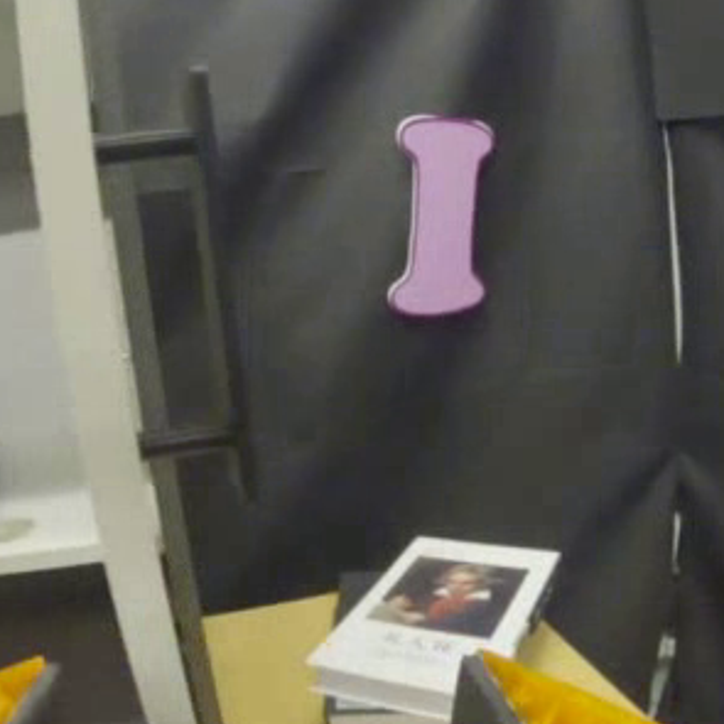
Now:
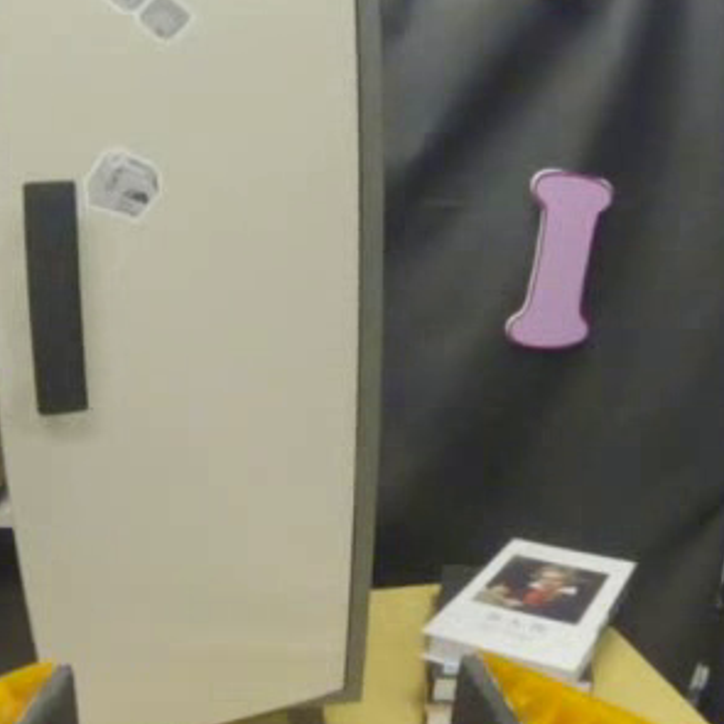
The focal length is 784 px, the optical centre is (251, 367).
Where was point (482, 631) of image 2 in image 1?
[376, 656]
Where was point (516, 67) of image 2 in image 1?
[368, 11]
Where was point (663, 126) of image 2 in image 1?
[543, 58]
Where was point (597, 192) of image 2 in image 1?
[475, 137]
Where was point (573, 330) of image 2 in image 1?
[466, 291]
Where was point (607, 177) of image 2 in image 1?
[484, 119]
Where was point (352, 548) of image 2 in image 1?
[170, 588]
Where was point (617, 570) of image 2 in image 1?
[538, 564]
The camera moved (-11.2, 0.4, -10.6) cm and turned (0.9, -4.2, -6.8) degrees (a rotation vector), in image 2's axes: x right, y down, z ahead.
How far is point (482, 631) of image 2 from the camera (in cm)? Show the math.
Same point in image 1: (376, 656)
Lens distortion: too large to triangulate
Depth ~ 74.0 cm
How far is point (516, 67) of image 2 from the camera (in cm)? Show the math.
Same point in image 1: (368, 11)
Lens distortion: too large to triangulate
Depth ~ 107.0 cm
